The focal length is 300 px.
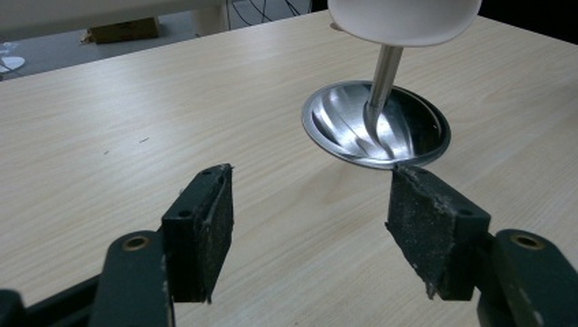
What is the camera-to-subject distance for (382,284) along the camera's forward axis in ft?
0.609

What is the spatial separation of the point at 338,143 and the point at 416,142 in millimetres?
73

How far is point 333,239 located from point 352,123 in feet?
0.426

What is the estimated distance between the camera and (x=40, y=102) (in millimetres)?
339

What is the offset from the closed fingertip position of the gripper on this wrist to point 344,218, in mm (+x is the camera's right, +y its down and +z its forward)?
(32, 34, 109)

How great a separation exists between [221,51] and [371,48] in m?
0.227

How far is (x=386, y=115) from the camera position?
0.298 meters

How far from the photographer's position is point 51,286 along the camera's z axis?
0.604 ft

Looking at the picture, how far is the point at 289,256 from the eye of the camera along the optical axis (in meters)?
0.199

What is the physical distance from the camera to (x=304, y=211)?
226mm

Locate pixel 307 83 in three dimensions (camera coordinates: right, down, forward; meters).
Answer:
(0.023, -0.100, 0.371)

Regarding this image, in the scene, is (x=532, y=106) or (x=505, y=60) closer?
(x=532, y=106)

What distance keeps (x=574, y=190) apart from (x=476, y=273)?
0.263 m

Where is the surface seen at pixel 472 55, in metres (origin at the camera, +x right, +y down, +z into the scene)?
(0.271, -0.161, 0.434)

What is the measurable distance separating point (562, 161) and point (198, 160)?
33.3cm

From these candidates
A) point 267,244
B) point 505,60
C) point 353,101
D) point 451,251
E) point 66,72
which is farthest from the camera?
point 505,60

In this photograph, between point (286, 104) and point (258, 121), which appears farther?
point (286, 104)

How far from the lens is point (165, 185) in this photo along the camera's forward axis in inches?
9.67

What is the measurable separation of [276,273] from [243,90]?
0.771ft

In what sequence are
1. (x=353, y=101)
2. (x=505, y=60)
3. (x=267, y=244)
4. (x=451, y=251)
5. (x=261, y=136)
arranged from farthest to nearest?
(x=505, y=60) → (x=353, y=101) → (x=261, y=136) → (x=267, y=244) → (x=451, y=251)

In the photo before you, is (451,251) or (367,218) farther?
(367,218)

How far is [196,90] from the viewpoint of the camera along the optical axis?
0.357 meters

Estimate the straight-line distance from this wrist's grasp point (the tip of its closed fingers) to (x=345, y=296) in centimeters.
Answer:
10.2

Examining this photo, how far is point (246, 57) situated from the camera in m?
0.424

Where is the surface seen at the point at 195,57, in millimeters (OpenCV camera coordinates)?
(-134, -152, 424)

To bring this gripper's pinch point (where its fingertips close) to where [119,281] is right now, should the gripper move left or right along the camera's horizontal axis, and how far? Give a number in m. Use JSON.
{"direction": "left", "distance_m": 0.040}

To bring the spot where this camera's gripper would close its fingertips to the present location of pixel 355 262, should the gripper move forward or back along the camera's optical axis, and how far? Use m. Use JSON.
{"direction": "forward", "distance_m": 0.083}
